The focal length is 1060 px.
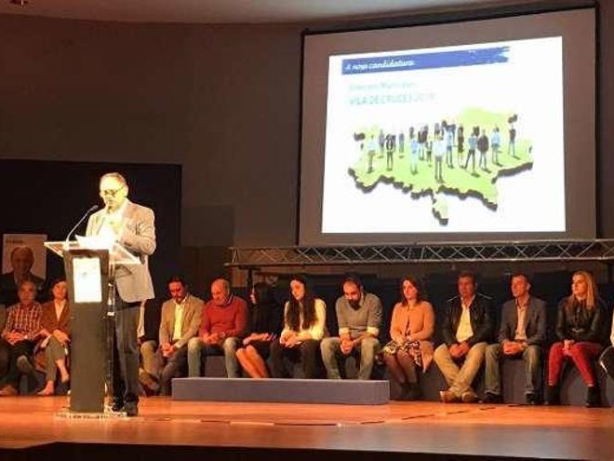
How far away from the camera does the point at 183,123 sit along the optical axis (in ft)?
34.2

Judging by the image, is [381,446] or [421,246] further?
[421,246]

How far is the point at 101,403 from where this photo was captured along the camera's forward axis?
518 cm

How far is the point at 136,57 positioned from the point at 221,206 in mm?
1702

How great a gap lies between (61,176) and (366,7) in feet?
10.5

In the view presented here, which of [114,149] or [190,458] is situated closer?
[190,458]

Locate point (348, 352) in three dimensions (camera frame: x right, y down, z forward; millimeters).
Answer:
(331, 974, 8475)

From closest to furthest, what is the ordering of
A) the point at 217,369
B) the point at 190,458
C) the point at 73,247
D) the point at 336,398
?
1. the point at 190,458
2. the point at 73,247
3. the point at 336,398
4. the point at 217,369

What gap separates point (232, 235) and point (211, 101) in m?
1.34

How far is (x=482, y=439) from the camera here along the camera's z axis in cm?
413

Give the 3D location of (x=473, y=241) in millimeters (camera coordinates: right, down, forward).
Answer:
(1410, 94, 8947)

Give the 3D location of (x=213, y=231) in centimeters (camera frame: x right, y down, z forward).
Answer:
(-91, 1, 1031)

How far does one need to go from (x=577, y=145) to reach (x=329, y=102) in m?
2.28

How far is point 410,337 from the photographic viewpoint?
27.9 ft

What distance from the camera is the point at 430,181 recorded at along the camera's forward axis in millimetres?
9152

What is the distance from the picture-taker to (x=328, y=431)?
177 inches

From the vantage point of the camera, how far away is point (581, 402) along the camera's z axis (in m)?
7.86

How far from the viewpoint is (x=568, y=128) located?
876 cm

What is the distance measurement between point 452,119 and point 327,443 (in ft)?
18.8

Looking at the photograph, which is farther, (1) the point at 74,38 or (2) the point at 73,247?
(1) the point at 74,38

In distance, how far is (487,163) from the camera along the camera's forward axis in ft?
29.4

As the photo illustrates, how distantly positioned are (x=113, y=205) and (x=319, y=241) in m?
4.39

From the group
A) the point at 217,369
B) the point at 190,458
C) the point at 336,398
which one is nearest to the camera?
the point at 190,458
